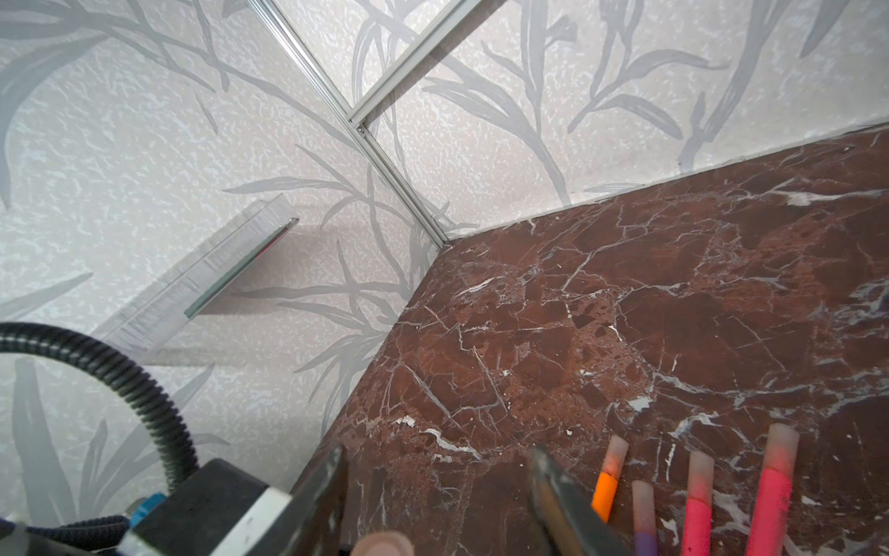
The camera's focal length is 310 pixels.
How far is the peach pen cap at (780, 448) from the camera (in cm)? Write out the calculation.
Actual size ≈ 3.3 cm
Opposite edges: (777, 470), (785, 425)
Apparent size = √((785 − 777)² + (470 − 425)²) = 46 px
Depth = focal length × actual size ÷ apparent size = 310 × 3.3 ÷ 46 = 22.2 cm
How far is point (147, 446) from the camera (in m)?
0.53
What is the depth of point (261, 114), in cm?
68.0
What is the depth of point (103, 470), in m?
0.50
